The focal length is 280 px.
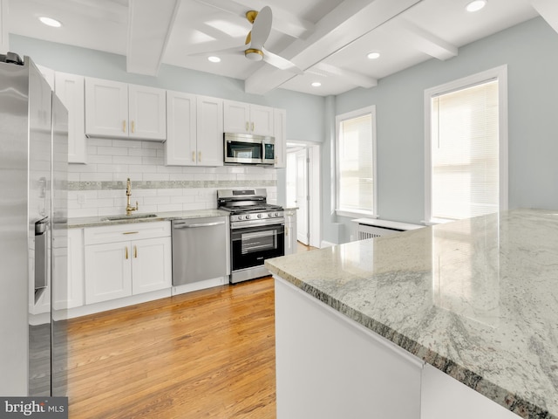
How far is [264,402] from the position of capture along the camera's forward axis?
5.43 feet

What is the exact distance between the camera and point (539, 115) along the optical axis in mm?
2703

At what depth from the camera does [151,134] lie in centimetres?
329

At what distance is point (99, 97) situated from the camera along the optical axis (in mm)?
2984

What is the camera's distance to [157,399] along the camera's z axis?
1685 millimetres

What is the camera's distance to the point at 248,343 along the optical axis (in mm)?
2256

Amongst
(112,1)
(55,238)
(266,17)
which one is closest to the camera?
(55,238)

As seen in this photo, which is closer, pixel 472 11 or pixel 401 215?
pixel 472 11

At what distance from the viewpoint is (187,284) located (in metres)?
3.28

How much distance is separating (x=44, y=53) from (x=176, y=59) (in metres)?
1.36

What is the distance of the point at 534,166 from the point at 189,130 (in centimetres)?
374

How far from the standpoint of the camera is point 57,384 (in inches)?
56.0

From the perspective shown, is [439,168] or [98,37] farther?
[439,168]

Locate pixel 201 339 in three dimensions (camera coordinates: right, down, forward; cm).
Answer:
(-64, 107, 233)

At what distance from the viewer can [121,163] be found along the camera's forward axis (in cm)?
341

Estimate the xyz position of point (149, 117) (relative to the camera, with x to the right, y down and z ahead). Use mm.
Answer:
(-1498, -1064, 3258)

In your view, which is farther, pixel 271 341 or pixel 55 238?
pixel 271 341

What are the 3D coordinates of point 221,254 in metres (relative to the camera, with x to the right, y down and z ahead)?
(-0.72, 0.55, 3.47)

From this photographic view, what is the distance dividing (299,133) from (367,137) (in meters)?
1.15

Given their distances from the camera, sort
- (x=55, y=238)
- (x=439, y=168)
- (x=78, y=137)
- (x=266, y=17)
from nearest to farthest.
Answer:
(x=55, y=238)
(x=266, y=17)
(x=78, y=137)
(x=439, y=168)

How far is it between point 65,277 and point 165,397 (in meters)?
0.93

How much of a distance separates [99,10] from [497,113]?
4.08 m

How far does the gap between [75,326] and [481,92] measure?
4.82m
